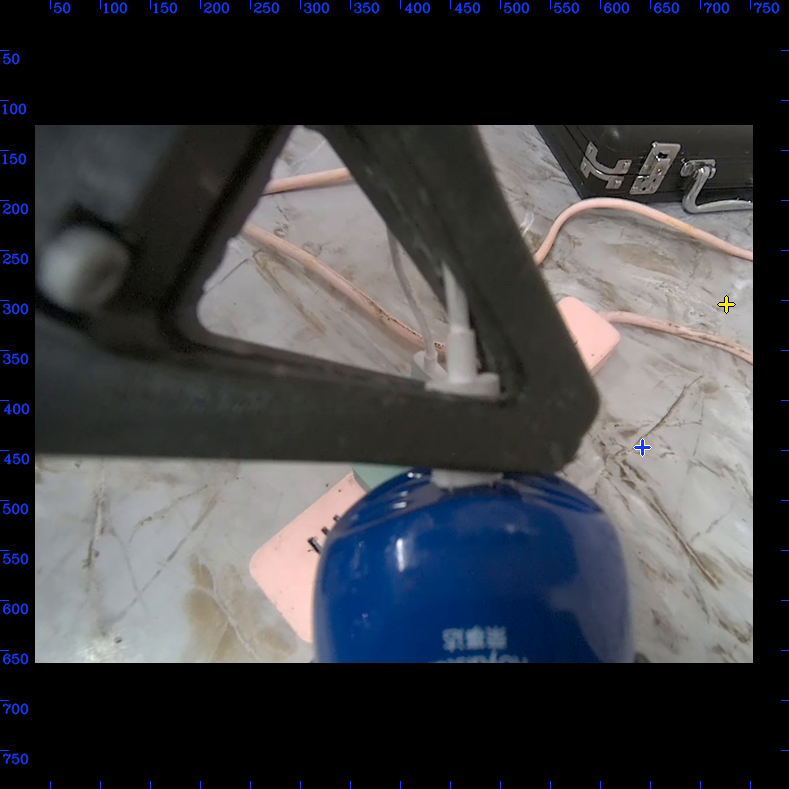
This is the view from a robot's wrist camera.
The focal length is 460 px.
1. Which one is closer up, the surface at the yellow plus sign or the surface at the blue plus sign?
surface at the blue plus sign
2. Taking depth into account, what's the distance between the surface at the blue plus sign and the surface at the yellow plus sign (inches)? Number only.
6.5
